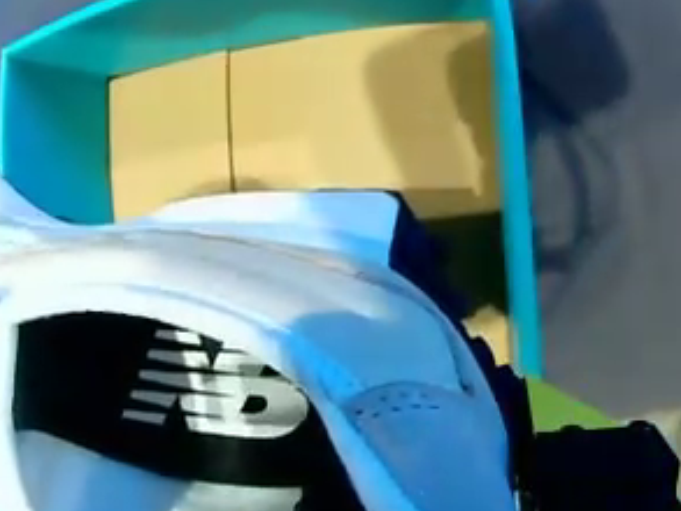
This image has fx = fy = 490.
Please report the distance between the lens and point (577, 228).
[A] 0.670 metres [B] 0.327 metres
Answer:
[B]
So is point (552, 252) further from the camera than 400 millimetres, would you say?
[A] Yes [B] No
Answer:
[B]
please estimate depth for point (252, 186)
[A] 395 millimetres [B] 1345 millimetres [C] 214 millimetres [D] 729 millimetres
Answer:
[A]
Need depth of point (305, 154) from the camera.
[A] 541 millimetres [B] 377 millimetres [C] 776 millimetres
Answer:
[B]
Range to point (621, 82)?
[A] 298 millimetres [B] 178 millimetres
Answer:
[A]
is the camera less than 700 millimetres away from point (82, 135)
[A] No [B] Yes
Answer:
[B]
